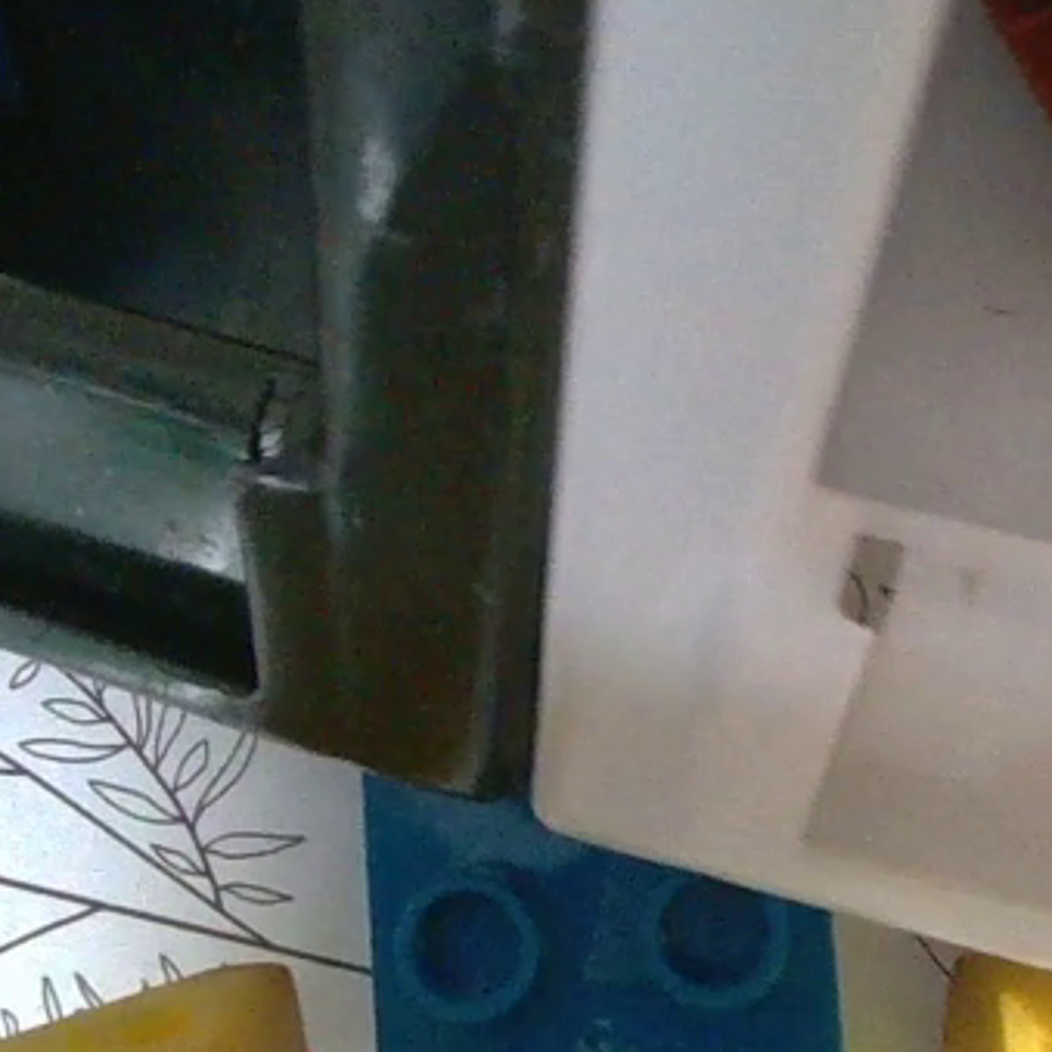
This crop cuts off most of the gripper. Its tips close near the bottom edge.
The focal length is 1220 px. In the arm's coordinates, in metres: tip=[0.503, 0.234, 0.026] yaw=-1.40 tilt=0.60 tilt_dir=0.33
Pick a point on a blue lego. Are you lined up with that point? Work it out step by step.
Blue lego: at (612, 1038)
Spot straight below the gripper: (626, 1019)
Error right in the image: about 0.000 m
Error up in the image: about 0.002 m
Image right, in the arm's axes = (cos(yaw), sin(yaw)) = (cos(-1.40), sin(-1.40)) = (0.170, -0.985)
Image up, in the arm's axes = (-sin(yaw), cos(yaw)) = (0.985, 0.170)
Move = error right * image right + error up * image up = 0.000 * (0.170, -0.985) + 0.002 * (0.985, 0.170) = (0.002, 0.000) m
New position = tip + move = (0.503, 0.234) + (0.002, 0.000) = (0.505, 0.234) m
Length of the move = sqrt(0.002^2 + 0.000^2) = 0.002 m
Lined up (within 0.02 m)? 0.002 < 0.02, so yes
